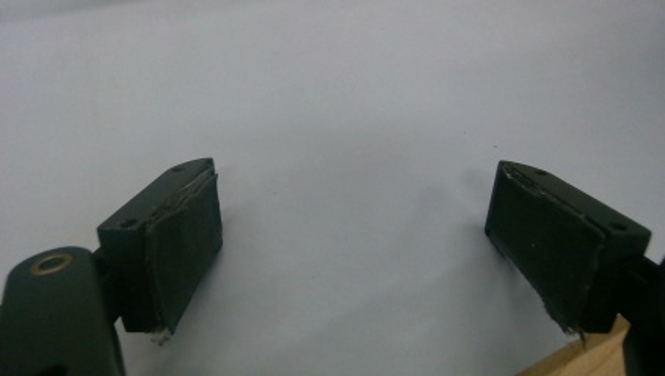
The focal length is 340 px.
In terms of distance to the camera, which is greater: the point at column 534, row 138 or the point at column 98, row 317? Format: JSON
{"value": "point at column 534, row 138"}
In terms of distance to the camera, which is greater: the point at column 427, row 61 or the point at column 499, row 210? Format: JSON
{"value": "point at column 427, row 61"}
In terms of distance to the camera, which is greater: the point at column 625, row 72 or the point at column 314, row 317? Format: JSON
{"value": "point at column 625, row 72"}
